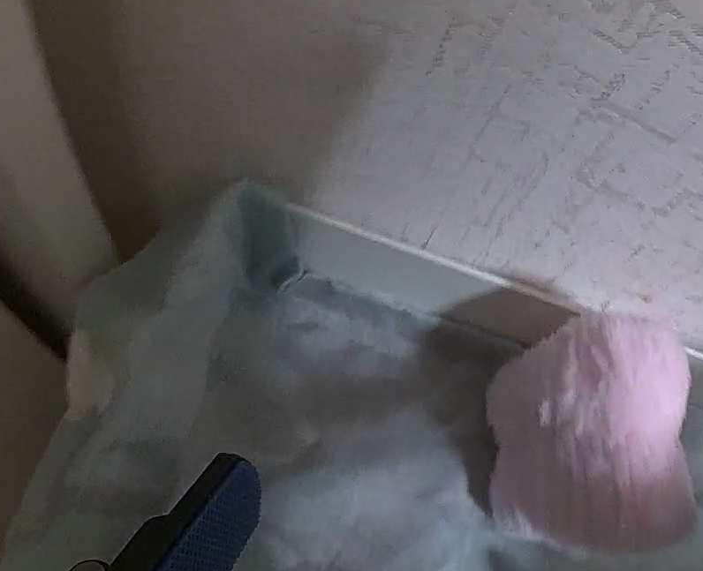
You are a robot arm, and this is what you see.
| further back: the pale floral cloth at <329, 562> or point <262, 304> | Point <262, 304> |
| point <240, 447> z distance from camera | 16.4 centimeters |
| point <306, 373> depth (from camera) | 17.7 centimeters |
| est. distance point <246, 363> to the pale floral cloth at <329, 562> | 6.8 centimeters |
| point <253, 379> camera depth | 17.4 centimeters |
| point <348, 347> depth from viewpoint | 18.4 centimeters |
